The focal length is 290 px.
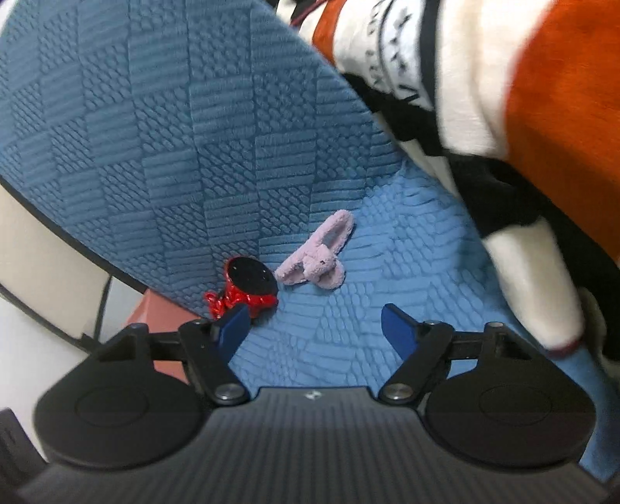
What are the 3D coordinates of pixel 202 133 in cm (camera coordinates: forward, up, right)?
(24.5, 10.6, -10.7)

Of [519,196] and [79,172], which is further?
[79,172]

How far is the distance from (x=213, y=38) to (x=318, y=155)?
0.15 meters

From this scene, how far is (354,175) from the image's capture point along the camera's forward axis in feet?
0.94

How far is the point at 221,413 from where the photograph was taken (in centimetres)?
5.0

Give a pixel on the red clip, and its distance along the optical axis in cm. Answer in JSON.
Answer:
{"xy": [247, 291], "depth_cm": 31.1}

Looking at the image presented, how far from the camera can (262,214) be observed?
0.996 feet

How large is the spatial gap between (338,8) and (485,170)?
10.68 inches

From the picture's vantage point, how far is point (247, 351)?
33.8 cm

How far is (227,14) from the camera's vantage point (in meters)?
0.18

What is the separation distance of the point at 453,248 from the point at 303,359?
17.7 centimetres

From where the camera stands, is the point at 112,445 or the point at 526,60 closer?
the point at 112,445

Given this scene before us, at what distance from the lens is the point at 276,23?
0.19m

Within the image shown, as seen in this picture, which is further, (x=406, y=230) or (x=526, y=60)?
(x=406, y=230)

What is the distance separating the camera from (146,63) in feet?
0.64

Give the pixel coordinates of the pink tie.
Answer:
(319, 258)

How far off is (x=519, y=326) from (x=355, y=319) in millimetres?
148

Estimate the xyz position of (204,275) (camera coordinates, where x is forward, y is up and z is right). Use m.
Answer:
(0.340, -0.038, -0.139)

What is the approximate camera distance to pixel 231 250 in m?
0.33
